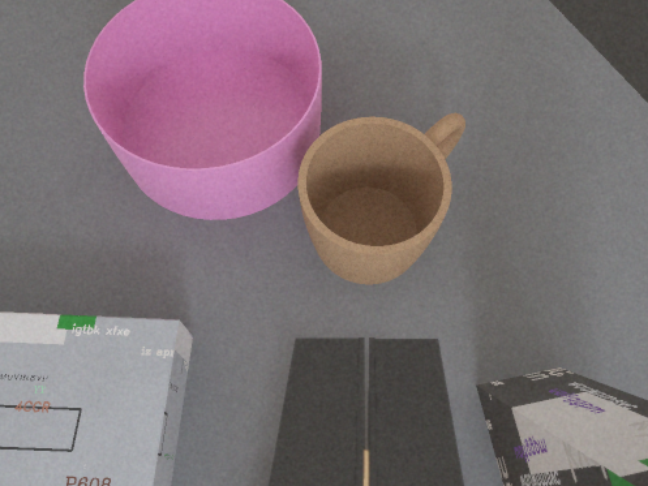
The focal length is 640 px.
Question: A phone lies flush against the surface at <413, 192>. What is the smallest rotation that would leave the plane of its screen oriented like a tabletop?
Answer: 83 degrees

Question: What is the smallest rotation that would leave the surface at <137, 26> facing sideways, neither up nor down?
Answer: 1 degree

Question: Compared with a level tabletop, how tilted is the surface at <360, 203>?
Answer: 0 degrees

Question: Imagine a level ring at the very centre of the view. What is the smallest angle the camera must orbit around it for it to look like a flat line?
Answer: 68 degrees

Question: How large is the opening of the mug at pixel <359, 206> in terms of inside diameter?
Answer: 7 cm

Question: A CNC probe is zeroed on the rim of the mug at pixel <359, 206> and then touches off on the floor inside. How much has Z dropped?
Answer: 6 cm

